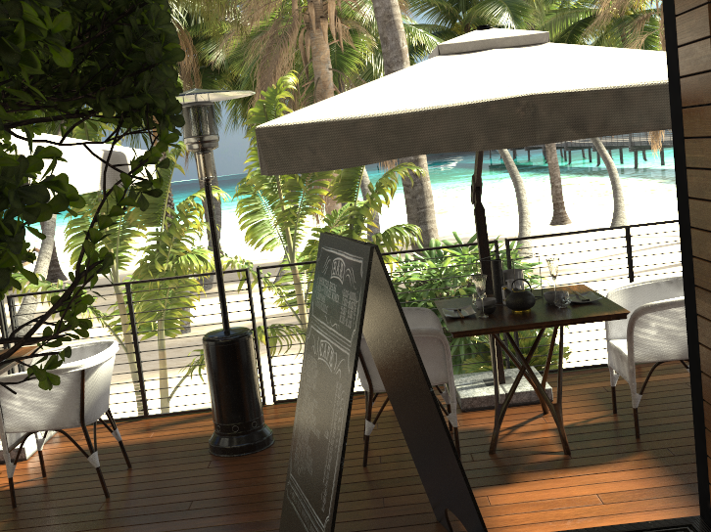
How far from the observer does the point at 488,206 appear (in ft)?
164

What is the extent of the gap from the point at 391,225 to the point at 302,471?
137 ft

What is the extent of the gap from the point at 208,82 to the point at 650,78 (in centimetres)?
2904

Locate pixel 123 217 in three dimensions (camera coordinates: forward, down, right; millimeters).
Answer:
(11450, -641, -3052)

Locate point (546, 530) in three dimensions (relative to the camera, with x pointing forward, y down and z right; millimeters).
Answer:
(3795, 1149, 831)

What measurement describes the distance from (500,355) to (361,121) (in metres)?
2.58

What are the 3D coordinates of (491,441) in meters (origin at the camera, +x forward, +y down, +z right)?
(4.80, 0.97, 0.75)

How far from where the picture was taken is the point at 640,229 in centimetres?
2986

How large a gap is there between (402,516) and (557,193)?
3064cm

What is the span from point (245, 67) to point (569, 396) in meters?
26.4

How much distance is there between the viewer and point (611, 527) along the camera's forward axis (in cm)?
368

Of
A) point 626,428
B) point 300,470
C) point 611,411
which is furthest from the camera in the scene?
point 611,411

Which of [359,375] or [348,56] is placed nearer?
[359,375]

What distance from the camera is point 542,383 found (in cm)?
511

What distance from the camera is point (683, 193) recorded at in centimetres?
345

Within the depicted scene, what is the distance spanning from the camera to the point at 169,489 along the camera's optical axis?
4.80 m

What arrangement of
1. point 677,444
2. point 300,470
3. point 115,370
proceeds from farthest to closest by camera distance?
point 115,370 > point 677,444 > point 300,470

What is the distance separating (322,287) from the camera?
360 cm

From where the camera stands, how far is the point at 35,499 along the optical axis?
4.89 metres

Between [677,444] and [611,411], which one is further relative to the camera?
[611,411]

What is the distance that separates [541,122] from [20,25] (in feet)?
10.7

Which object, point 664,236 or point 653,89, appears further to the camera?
point 664,236

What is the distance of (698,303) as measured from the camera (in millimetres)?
3433
